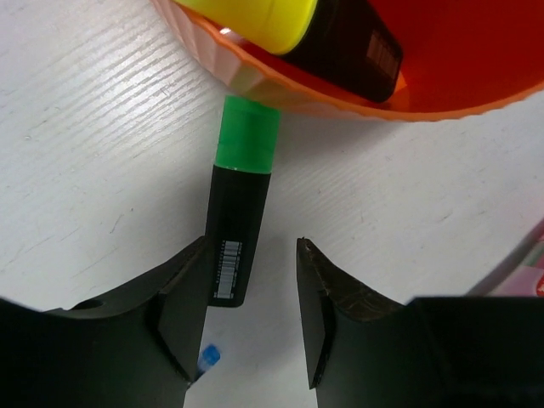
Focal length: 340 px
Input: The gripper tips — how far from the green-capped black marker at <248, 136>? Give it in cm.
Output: 4.8
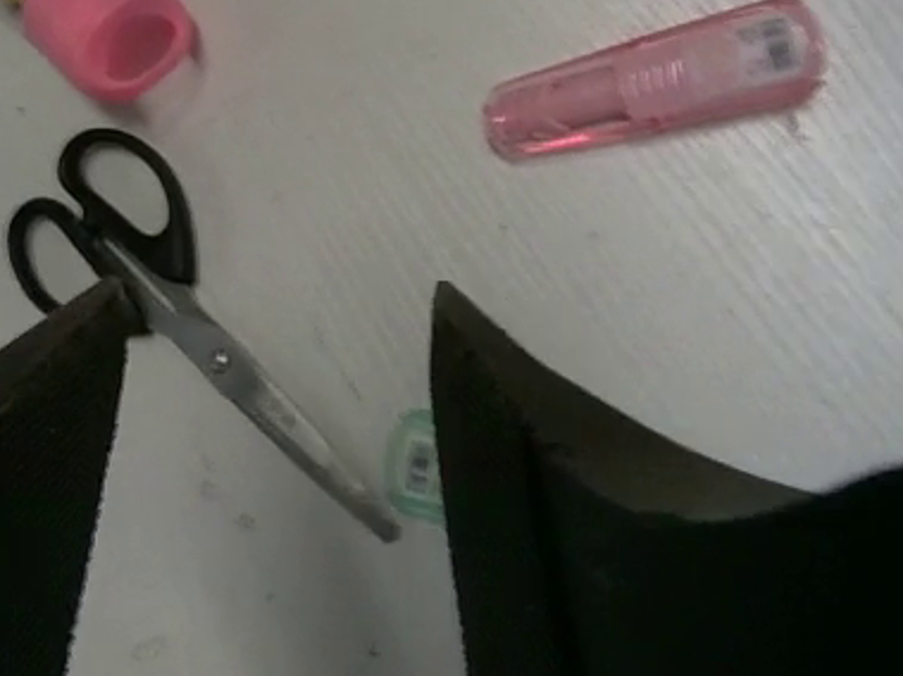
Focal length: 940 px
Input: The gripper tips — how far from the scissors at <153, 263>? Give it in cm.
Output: 15.1
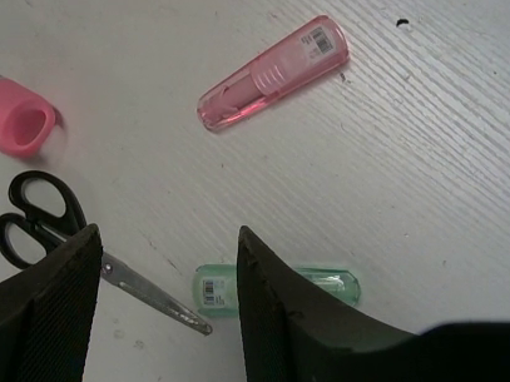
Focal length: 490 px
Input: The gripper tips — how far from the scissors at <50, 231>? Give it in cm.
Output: 18.4
